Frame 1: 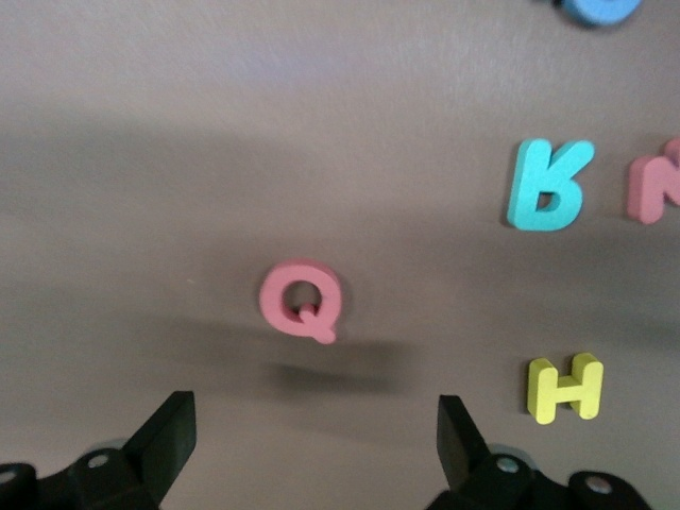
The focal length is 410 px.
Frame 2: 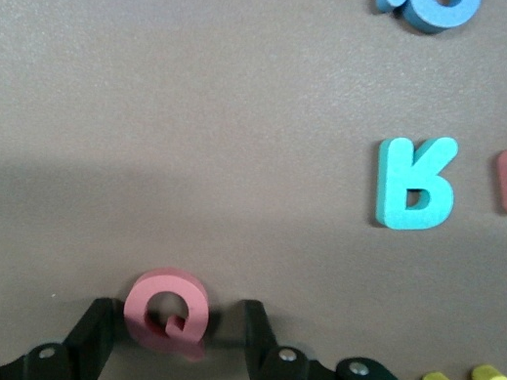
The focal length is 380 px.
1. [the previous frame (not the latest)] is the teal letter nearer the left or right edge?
right
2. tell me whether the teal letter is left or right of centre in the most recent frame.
right
